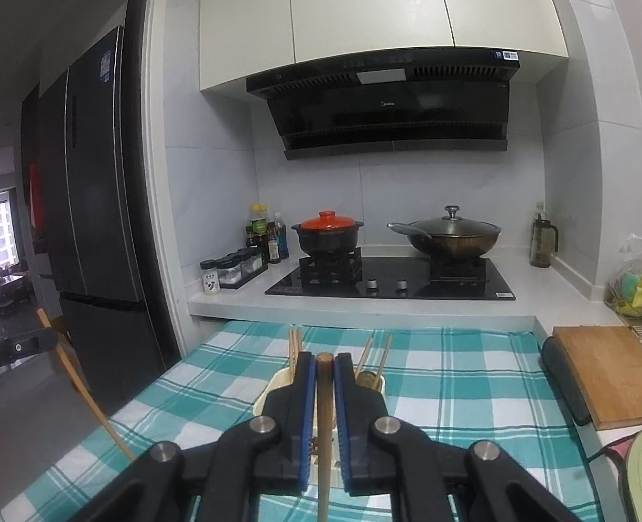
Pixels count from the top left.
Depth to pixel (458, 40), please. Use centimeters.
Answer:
70.9 cm.
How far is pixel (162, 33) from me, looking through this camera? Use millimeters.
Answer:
757 mm.
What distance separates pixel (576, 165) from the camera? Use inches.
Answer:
29.0 in.
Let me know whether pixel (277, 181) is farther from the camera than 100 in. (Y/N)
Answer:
N.
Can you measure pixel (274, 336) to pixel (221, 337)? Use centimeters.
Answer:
15.4 cm.
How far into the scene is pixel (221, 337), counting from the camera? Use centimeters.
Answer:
84.2 cm.
